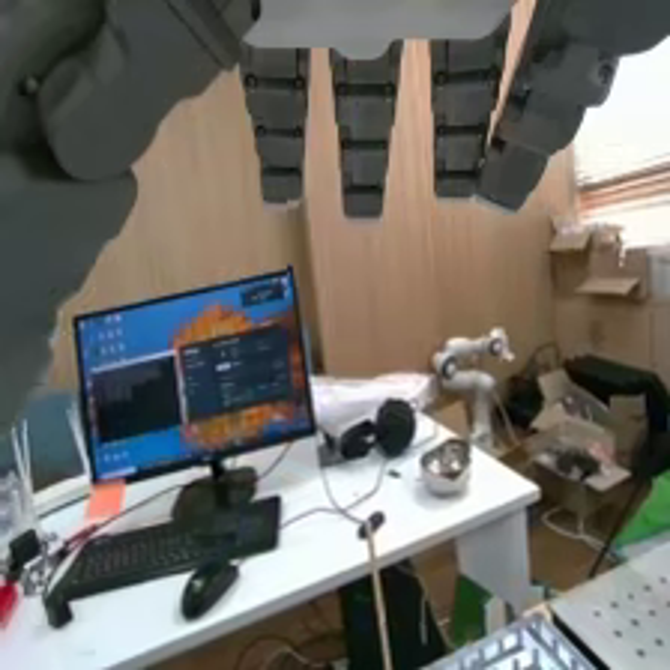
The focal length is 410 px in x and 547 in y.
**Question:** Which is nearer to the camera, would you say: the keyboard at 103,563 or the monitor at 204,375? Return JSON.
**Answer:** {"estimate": "keyboard"}

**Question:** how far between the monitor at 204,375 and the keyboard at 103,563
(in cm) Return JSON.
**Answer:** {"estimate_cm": 36.7}

